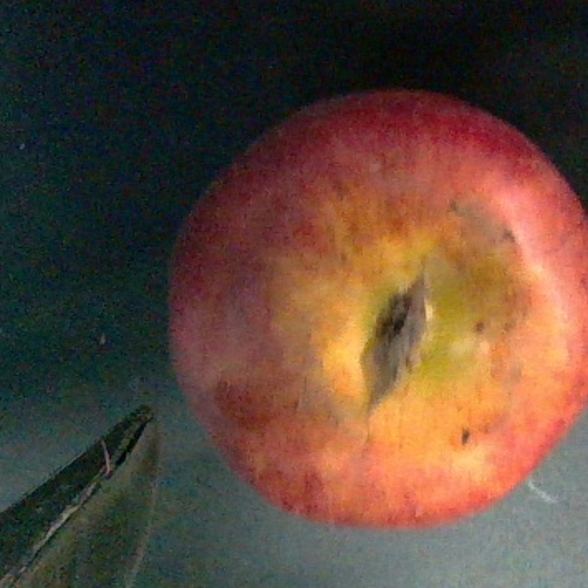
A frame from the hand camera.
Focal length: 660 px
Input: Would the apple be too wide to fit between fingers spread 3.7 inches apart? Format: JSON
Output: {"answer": false}
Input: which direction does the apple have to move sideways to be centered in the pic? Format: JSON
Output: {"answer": "left"}
